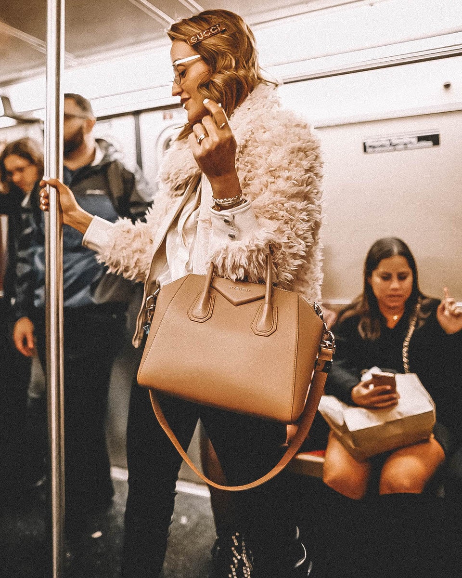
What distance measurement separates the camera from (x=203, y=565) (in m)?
1.75

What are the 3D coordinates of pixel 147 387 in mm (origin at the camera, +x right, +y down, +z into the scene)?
(-212, 250, 1097)

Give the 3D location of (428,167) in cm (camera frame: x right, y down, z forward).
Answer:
(82, -50, 179)

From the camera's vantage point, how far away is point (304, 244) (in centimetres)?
107

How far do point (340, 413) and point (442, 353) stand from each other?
0.49m

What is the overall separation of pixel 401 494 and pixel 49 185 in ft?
5.68

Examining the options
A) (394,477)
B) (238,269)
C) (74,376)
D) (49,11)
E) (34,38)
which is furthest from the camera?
(74,376)

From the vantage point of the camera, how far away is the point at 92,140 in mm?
2221

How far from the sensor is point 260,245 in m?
1.01

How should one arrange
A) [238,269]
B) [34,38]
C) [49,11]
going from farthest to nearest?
[34,38] → [49,11] → [238,269]

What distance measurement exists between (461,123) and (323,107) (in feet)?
1.80

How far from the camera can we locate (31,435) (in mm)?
2605

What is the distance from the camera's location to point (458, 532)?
189 centimetres

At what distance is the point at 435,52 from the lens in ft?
5.19

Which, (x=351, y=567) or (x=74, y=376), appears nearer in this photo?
(x=351, y=567)

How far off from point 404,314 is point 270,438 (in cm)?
96

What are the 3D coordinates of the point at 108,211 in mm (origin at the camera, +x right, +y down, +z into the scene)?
(-642, -407, 2264)

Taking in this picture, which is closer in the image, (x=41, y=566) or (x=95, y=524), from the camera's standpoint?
(x=41, y=566)

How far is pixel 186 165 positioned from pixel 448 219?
1.16 m

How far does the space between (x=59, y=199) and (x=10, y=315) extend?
1.47 meters

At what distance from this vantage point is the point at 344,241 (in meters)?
1.97

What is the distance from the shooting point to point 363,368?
1.87 metres
